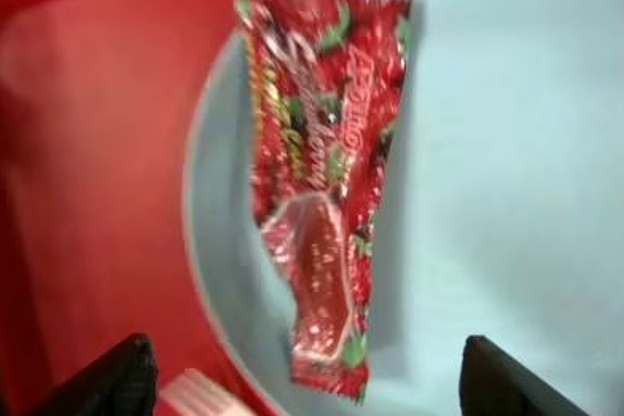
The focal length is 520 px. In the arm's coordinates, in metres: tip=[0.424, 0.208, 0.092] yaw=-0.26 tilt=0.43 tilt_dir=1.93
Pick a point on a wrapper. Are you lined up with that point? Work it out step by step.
Wrapper: pixel (320, 187)
Spot straight below the gripper: (370, 254)
Offset right in the image ≈ -0.017 m
Offset up in the image ≈ 0.022 m
Image right, in the arm's axes = (cos(yaw), sin(yaw)) = (cos(-0.26), sin(-0.26)) = (0.966, -0.257)
Image up, in the arm's axes = (-sin(yaw), cos(yaw)) = (0.257, 0.966)
Move = offset right × image right + offset up × image up = -0.017 × (0.966, -0.257) + 0.022 × (0.257, 0.966) = (-0.011, 0.026) m
Target = tip + move = (0.424, 0.208) + (-0.011, 0.026) = (0.413, 0.234) m
Length of the move = √((-0.011)² + 0.026²) = 0.028 m
Lined up (within 0.02 m)? 0.028 ≥ 0.02, so no
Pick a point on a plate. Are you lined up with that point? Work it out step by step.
Plate: pixel (567, 156)
Spot straight below the gripper: (370, 254)
Offset right in the image ≈ 0.059 m
Offset up in the image ≈ 0.033 m
Image right, in the arm's axes = (cos(yaw), sin(yaw)) = (cos(-0.26), sin(-0.26)) = (0.966, -0.257)
Image up, in the arm's axes = (-sin(yaw), cos(yaw)) = (0.257, 0.966)
Move = offset right × image right + offset up × image up = 0.059 × (0.966, -0.257) + 0.033 × (0.257, 0.966) = (0.065, 0.017) m
Target = tip + move = (0.424, 0.208) + (0.065, 0.017) = (0.489, 0.225) m
Length of the move = √(0.065² + 0.017²) = 0.067 m
Lined up (within 0.02 m)? 0.067 ≥ 0.02, so no
